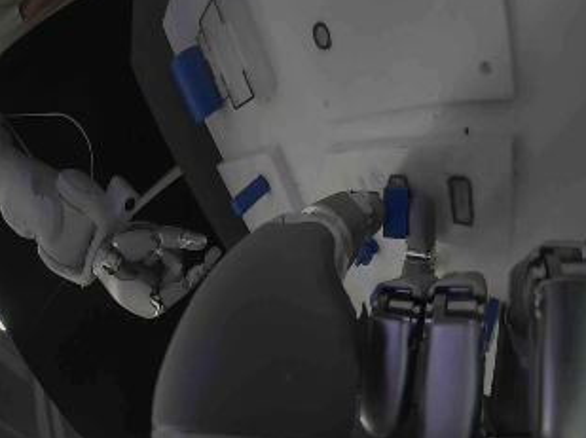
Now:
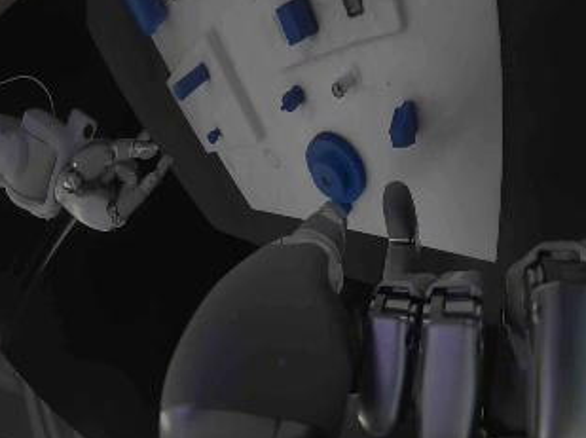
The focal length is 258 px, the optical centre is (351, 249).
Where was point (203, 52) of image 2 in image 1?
[265, 167]
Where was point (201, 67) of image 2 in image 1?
[262, 180]
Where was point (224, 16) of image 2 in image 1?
[294, 141]
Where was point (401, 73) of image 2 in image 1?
[492, 277]
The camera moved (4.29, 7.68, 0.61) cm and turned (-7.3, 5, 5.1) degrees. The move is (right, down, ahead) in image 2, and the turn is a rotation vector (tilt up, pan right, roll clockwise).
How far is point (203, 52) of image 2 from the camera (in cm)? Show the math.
In image 1: (265, 167)
Lens distortion: too large to triangulate
Estimated depth ≈ 20.0 cm
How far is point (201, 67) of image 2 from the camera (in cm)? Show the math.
In image 1: (262, 180)
Lens distortion: too large to triangulate
Estimated depth ≈ 20.9 cm
